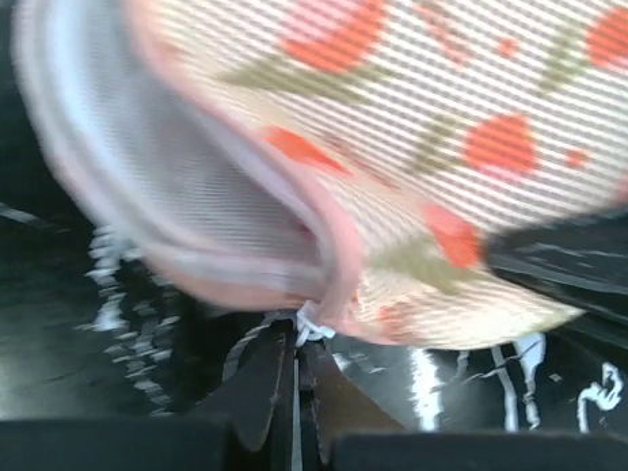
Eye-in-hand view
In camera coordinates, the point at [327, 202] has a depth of 112 millimeters.
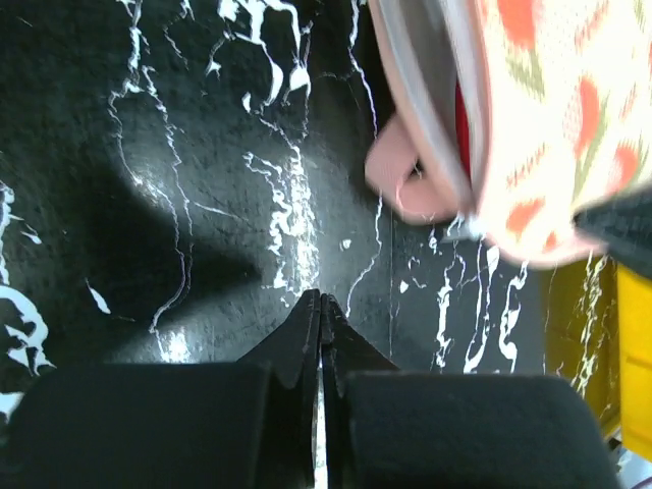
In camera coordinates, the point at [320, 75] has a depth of 158 millimeters.
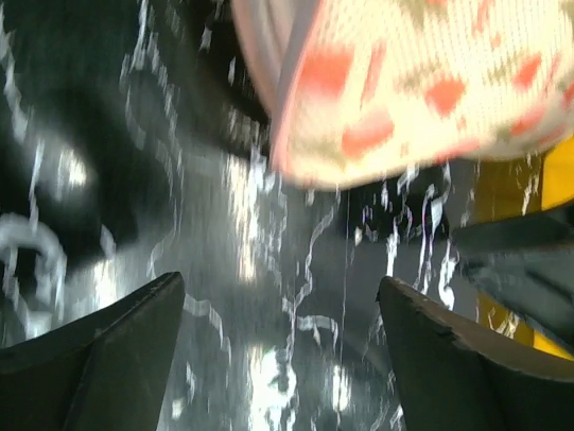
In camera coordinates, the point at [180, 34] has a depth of 156 millimeters.
